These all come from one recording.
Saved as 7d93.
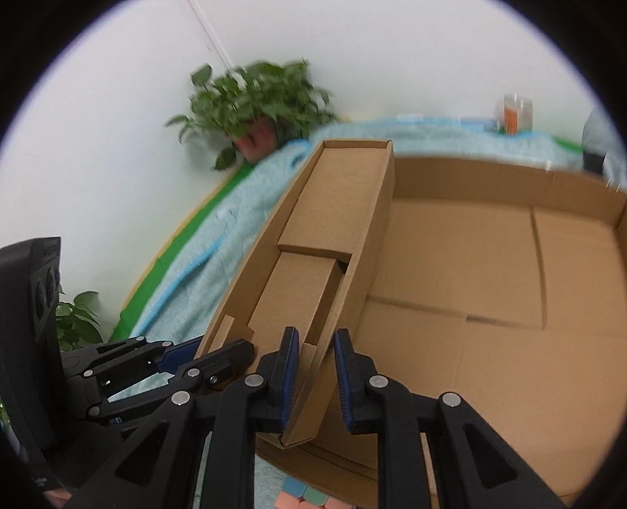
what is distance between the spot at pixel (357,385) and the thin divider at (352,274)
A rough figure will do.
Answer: The segment joining the spot at pixel (357,385) and the thin divider at (352,274) has a length of 0.07 m.
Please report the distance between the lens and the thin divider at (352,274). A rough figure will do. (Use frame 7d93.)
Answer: Looking through the camera, the thin divider at (352,274) is about 0.14 m away.
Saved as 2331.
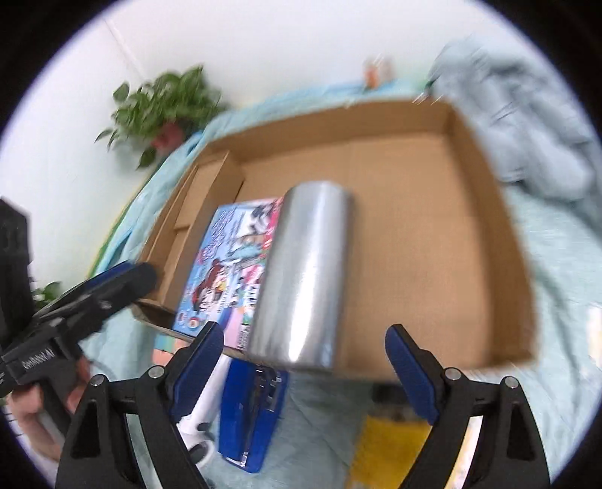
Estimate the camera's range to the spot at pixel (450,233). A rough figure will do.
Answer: Looking through the camera, the spot at pixel (450,233) is about 0.23 m away.
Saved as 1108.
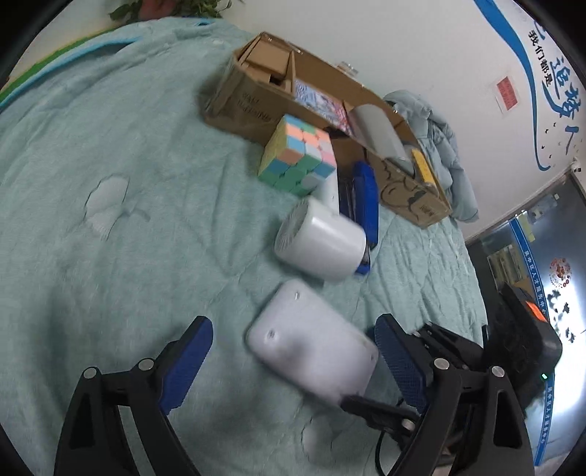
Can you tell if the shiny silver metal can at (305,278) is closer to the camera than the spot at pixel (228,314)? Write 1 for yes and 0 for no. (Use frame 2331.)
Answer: 1
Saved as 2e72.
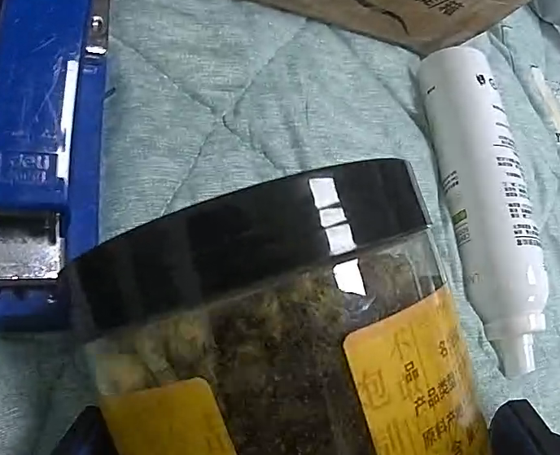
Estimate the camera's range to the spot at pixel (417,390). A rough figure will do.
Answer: From the viewpoint of this photo, the spot at pixel (417,390) is 0.09 m away.
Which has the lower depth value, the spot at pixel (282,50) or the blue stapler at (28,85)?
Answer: Looking at the spot at pixel (282,50) and the blue stapler at (28,85), the camera sits closer to the blue stapler at (28,85).
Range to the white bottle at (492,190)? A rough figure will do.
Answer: In this image, the depth of the white bottle at (492,190) is roughly 0.26 m.
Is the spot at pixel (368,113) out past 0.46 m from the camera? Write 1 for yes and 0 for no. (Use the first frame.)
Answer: 1
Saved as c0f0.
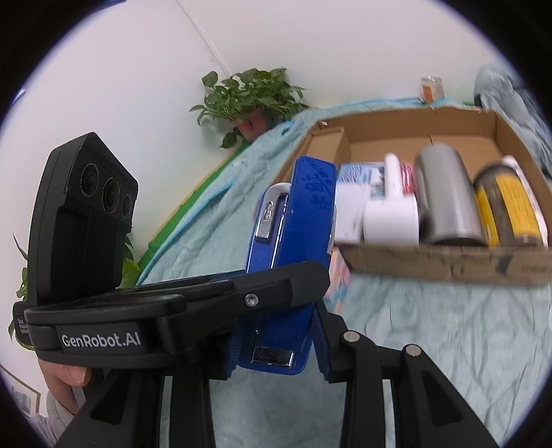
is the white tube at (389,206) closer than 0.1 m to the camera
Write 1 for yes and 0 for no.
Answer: 0
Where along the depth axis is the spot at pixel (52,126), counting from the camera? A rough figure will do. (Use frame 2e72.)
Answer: From where the picture was taken, the spot at pixel (52,126) is about 0.12 m away.
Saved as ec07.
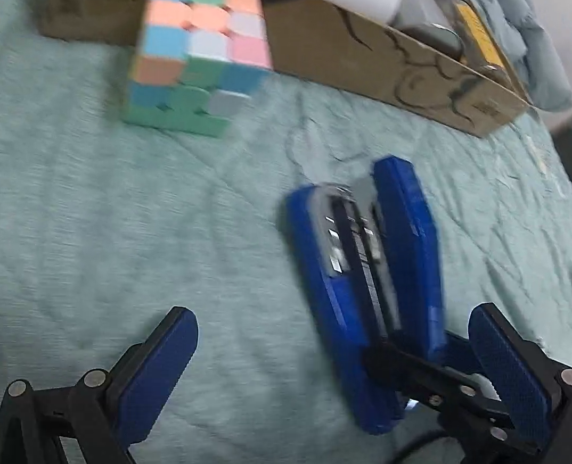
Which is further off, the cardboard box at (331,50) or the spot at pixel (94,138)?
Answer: Of the cardboard box at (331,50) and the spot at pixel (94,138), the one farther from the camera is the cardboard box at (331,50).
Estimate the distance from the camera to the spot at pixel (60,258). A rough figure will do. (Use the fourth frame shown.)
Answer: The camera is separated from the spot at pixel (60,258) by 0.13 m.
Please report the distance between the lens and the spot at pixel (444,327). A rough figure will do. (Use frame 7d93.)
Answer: The estimated depth of the spot at pixel (444,327) from the camera is 0.21 m.
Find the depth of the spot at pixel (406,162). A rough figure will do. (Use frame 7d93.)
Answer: From the lens, the spot at pixel (406,162) is about 0.28 m away.
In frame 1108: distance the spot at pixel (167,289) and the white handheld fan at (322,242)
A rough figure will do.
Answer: The distance separating the spot at pixel (167,289) and the white handheld fan at (322,242) is roughly 0.12 m.
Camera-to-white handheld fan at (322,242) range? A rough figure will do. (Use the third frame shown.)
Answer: The z-distance from the camera to the white handheld fan at (322,242) is 0.17 m.
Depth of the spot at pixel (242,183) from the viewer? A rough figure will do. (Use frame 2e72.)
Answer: The range from the camera to the spot at pixel (242,183) is 0.20 m.
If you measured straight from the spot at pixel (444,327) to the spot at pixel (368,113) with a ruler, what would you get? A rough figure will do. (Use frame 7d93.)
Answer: The spot at pixel (444,327) and the spot at pixel (368,113) sit about 0.71 m from each other.
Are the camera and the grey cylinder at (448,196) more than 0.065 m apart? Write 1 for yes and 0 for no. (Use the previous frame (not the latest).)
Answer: 1
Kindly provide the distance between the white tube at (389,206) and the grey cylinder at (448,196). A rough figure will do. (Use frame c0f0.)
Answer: From the white tube at (389,206) to the grey cylinder at (448,196) it is 0.07 m.
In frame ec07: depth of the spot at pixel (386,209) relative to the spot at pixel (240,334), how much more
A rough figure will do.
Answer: How much farther the spot at pixel (386,209) is than the spot at pixel (240,334) from the camera: 0.03 m.
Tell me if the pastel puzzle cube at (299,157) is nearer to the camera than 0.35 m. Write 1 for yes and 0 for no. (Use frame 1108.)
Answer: 1
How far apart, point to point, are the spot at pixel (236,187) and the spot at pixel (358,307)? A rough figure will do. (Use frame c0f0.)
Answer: A straight line from the spot at pixel (236,187) to the spot at pixel (358,307) would be 0.41 m long.
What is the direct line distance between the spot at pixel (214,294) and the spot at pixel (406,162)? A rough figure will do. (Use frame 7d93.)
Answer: The 3D distance between the spot at pixel (214,294) and the spot at pixel (406,162) comes to 0.34 m.
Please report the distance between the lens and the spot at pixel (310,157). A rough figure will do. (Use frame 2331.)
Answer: The spot at pixel (310,157) lies at roughly 0.39 m from the camera.
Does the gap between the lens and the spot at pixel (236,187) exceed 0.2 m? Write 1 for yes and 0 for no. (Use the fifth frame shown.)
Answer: 1
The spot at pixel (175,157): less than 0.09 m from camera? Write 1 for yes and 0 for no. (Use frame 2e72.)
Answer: 0
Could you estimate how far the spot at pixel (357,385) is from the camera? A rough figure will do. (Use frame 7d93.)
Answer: In camera coordinates, the spot at pixel (357,385) has a depth of 0.08 m.
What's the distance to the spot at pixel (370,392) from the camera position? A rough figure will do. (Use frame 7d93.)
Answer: The distance from the camera to the spot at pixel (370,392) is 0.07 m.
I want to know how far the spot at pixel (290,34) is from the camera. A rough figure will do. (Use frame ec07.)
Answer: The distance between the lens and the spot at pixel (290,34) is 0.19 m.
